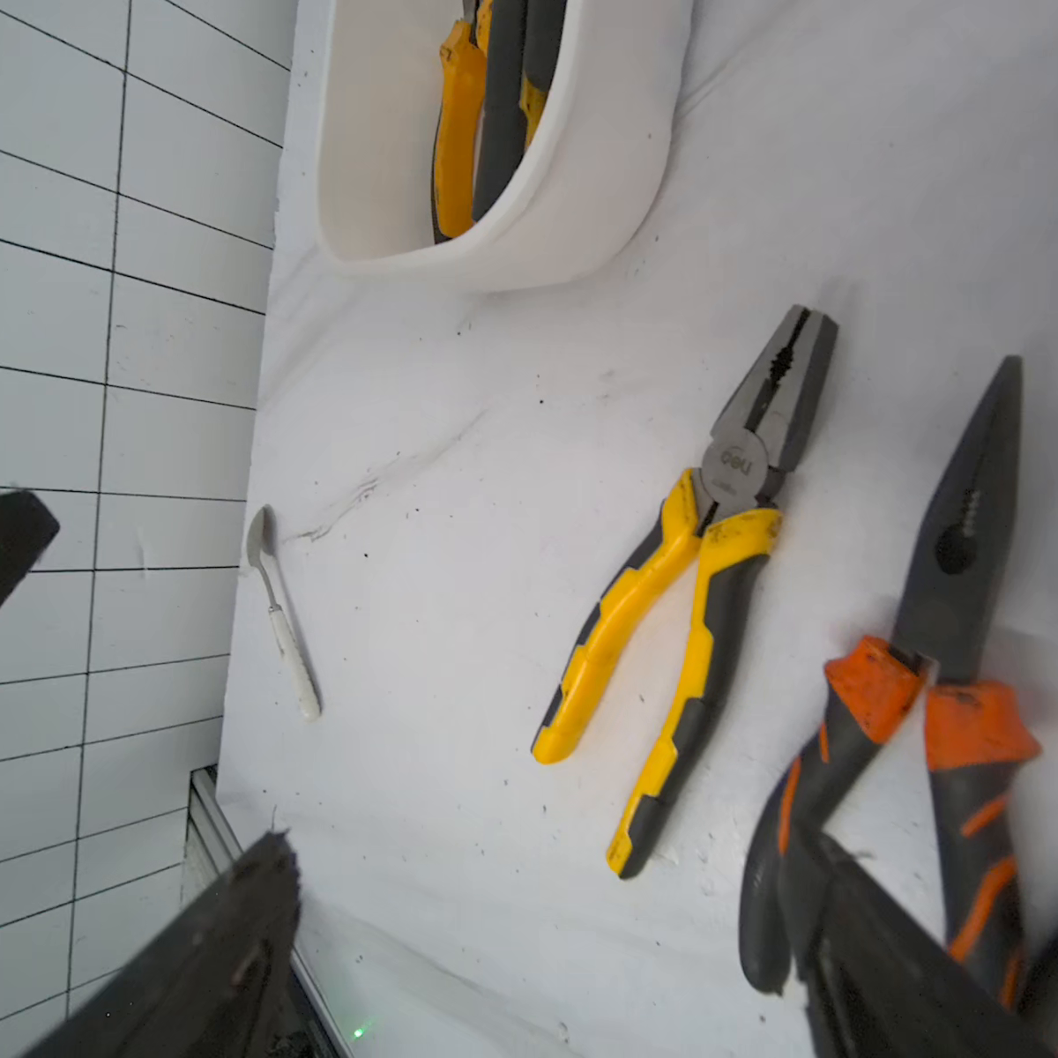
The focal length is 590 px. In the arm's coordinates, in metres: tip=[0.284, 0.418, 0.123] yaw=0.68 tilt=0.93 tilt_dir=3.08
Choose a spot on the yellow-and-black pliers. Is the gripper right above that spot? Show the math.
Yellow-and-black pliers: at (718, 523)
Going straight down, the gripper lands at: (788, 760)
Offset right in the image ≈ -0.018 m
Offset up in the image ≈ 0.062 m
Image right, in the arm's axes = (cos(yaw), sin(yaw)) = (cos(0.68), sin(0.68)) = (0.778, 0.629)
Image up, in the arm's axes = (-sin(yaw), cos(yaw)) = (-0.629, 0.778)
Move = offset right × image right + offset up × image up = -0.018 × (0.778, 0.629) + 0.062 × (-0.629, 0.778) = (-0.053, 0.037) m
Goal = tip + move = (0.284, 0.418) + (-0.053, 0.037) = (0.231, 0.455) m
Length of the move = √((-0.053)² + 0.037²) = 0.065 m
Lined up (within 0.02 m)? 0.065 ≥ 0.02, so no
